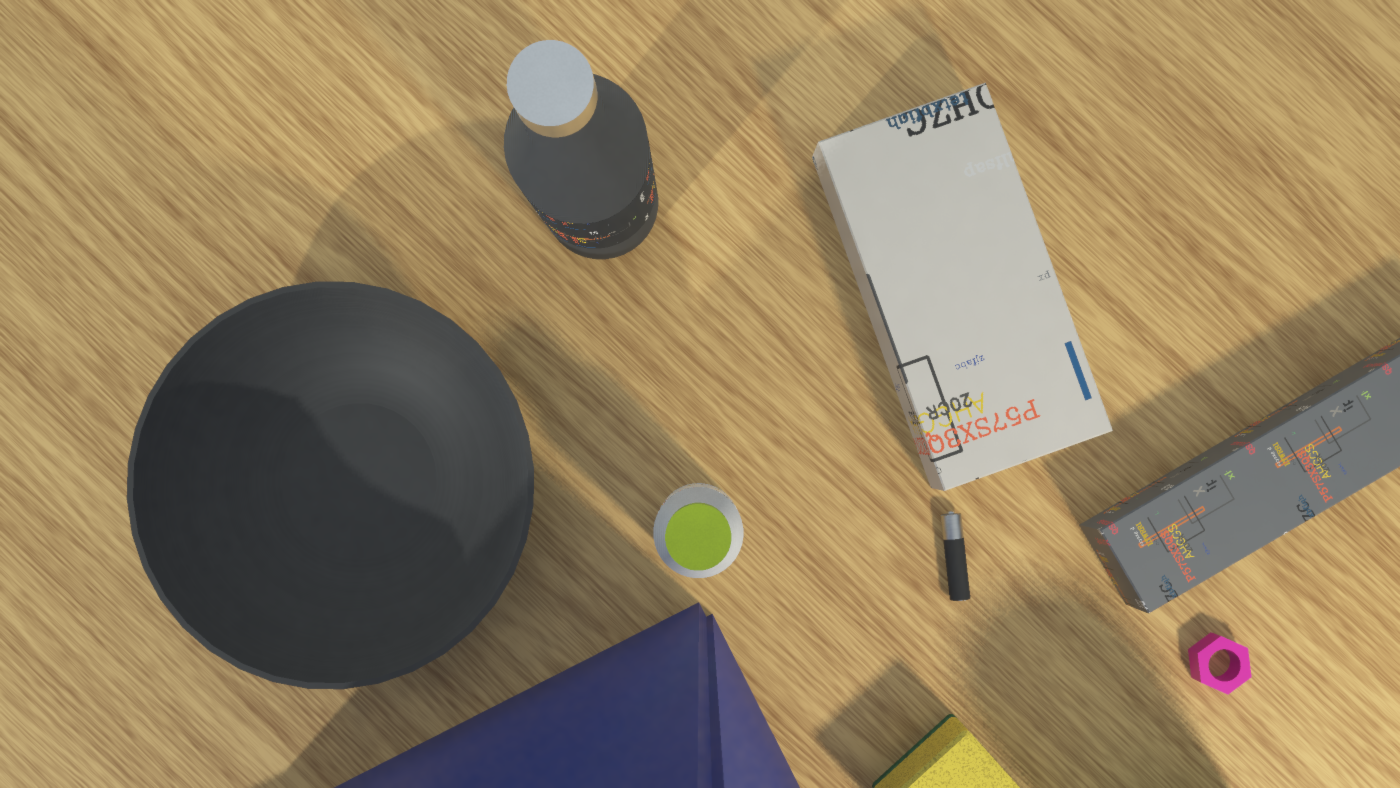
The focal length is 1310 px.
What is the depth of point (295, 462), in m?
0.675
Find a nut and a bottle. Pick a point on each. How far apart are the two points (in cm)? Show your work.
Nut: pixel (1234, 670), depth ≈ 66.7 cm
Bottle: pixel (698, 531), depth ≈ 59.1 cm
Gap in the image plane ≈ 28.4 cm
Depth gap = 66.7 - 59.1 = 7.6 cm
Distance = √(gap in the image plane² + depth gap²) = √(28.4² + 7.6²) = 29.4 cm
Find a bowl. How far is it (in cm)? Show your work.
Position in the image: (330, 485)
Opposite edges: (127, 485), (533, 485)
Apparent span = 533 - 127 = 406 px
Actual span ≈ 19.2 cm
Distance = focal length × actual span / apparent span = 1310 × 19.2 / 406 = 62.0 cm
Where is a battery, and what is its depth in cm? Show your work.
Position in the image: (955, 556)
Opposite edges: (950, 511), (960, 600)
Apparent span = √((960 - 950)² + (600 - 511)²) = 90 px
Actual span ≈ 4.6 cm
Distance = focal length × actual span / apparent span = 1310 × 4.6 / 90 = 67.0 cm
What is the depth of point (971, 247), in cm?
64.4
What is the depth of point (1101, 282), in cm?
68.2
